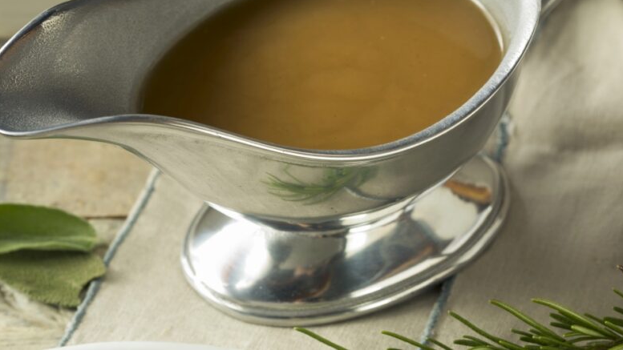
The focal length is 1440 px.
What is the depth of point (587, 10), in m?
0.512
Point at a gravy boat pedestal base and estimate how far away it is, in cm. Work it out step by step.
Location: (343, 253)
Edge pixels: (196, 287), (503, 216)
Span in the image = sqrt((503 - 196)**2 + (287 - 216)**2) = 315 px
Actual span ~ 9.2 cm
Distance = focal length * actual span / span in the image = 1440 * 9.2 / 315 = 42.1 cm
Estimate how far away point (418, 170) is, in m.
0.390
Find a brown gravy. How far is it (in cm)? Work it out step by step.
Location: (330, 62)
Edge pixels: (146, 86), (498, 39)
Span in the image = sqrt((498 - 146)**2 + (86 - 39)**2) = 355 px
Actual span ~ 10.3 cm
Distance = focal length * actual span / span in the image = 1440 * 10.3 / 355 = 41.8 cm
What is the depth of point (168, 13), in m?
0.421
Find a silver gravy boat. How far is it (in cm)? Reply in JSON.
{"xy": [320, 194], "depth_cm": 38.5}
